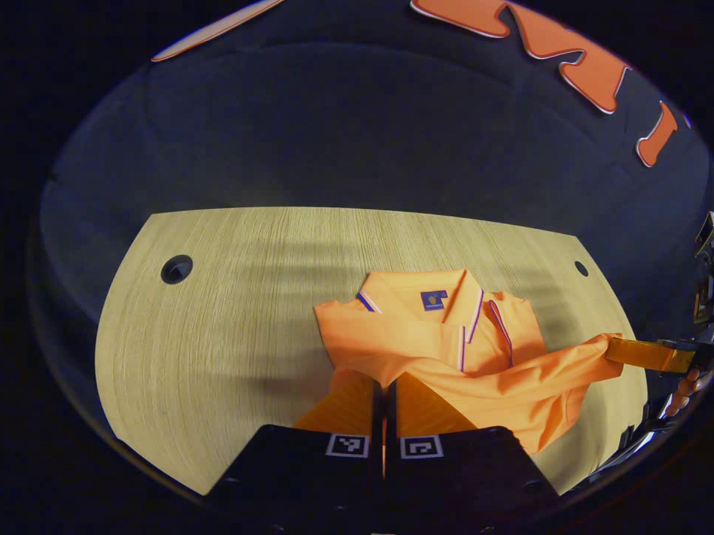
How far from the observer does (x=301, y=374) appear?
22.2 cm

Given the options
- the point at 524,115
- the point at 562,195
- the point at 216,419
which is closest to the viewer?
the point at 216,419

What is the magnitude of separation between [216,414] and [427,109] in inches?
18.90

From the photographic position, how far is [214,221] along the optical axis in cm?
35.9

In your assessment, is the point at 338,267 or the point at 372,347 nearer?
the point at 372,347

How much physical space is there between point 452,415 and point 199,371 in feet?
0.84

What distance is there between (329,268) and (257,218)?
0.568 ft

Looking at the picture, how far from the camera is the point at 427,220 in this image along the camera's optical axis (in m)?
0.42

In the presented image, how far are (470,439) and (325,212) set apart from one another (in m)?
0.40

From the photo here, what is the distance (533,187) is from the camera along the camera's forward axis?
0.34 metres

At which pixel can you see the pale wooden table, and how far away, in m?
[220,297], 0.269 m

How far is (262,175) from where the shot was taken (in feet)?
1.09

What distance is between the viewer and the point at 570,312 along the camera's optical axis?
0.30m

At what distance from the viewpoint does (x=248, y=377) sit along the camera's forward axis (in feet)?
0.69

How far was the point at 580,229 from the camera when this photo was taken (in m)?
0.43

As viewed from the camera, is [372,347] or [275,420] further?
[372,347]

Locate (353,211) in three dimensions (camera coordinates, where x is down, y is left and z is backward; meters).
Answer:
(-0.112, 0.007, -0.409)

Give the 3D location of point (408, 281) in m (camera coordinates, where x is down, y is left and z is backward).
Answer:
(0.021, -0.069, -0.313)
